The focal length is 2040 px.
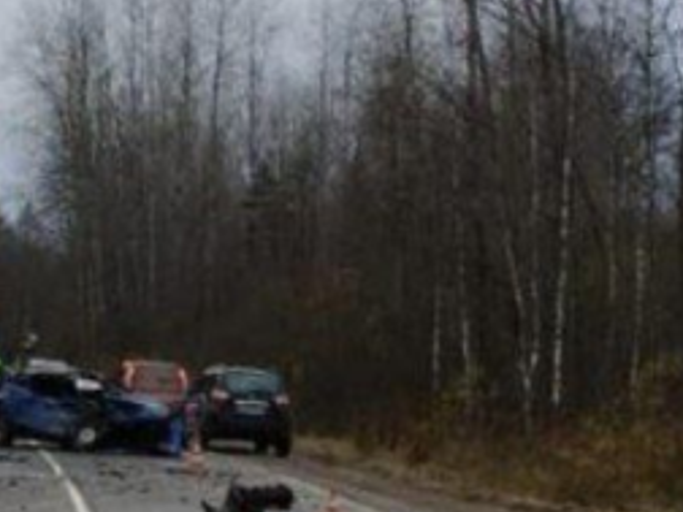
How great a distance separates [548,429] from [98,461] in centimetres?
755

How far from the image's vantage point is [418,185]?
52.7 metres

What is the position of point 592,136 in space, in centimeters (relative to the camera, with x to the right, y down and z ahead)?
(631, -299, 5199)

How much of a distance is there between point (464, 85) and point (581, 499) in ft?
52.8

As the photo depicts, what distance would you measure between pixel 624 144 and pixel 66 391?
66.9 feet

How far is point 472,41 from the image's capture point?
133 ft

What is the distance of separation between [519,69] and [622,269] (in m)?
13.4

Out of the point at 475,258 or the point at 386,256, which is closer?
the point at 475,258

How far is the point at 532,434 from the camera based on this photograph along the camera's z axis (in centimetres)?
3402

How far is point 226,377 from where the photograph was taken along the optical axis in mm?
39848

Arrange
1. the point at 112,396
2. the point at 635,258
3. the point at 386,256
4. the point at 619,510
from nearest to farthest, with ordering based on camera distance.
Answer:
the point at 619,510 < the point at 112,396 < the point at 635,258 < the point at 386,256

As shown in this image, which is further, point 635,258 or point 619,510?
point 635,258

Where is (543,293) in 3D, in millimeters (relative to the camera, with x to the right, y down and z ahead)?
(4390, 834, 44598)

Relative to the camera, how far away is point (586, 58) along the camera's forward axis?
1801 inches

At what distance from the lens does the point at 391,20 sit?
51.5 metres

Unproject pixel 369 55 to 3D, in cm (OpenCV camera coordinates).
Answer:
(89, -634, 6536)

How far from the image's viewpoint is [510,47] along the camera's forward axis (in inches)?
1619

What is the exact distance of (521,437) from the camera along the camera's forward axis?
112 feet

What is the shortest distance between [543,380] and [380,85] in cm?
1542

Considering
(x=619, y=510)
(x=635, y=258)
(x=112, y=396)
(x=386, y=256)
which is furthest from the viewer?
(x=386, y=256)

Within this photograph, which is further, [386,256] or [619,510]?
[386,256]

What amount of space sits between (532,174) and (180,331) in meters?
39.8

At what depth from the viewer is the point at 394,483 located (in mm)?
31874
